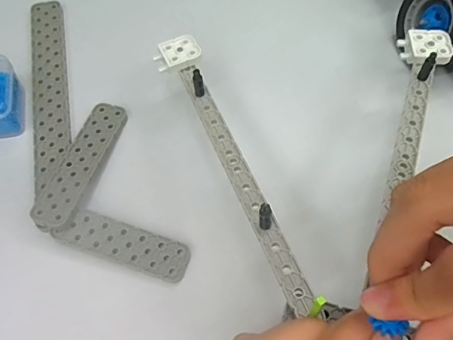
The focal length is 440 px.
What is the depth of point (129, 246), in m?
0.271
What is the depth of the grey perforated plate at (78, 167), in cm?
29.7
